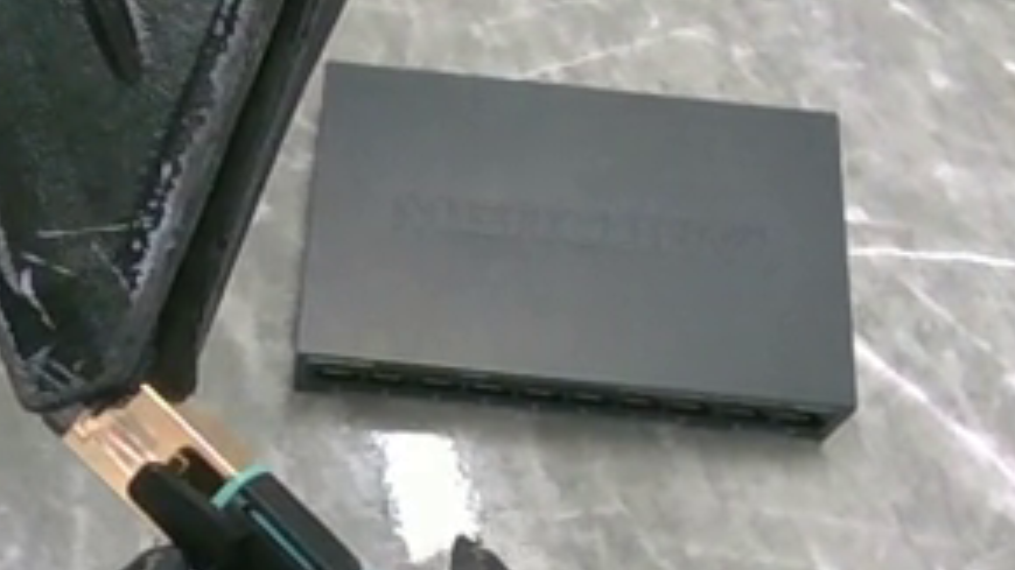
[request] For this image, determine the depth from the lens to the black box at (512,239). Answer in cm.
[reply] 40.0 cm
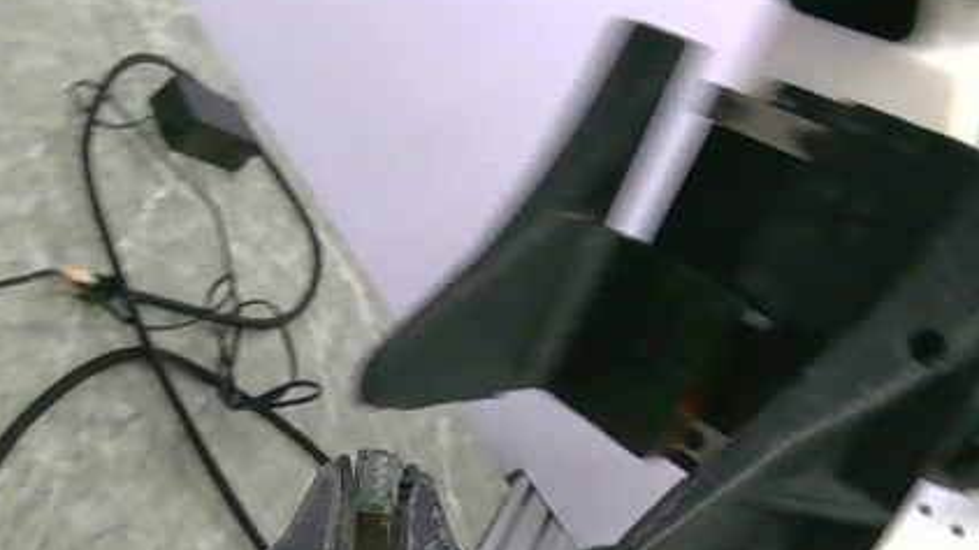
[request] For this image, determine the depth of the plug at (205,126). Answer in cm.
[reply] 60.0 cm
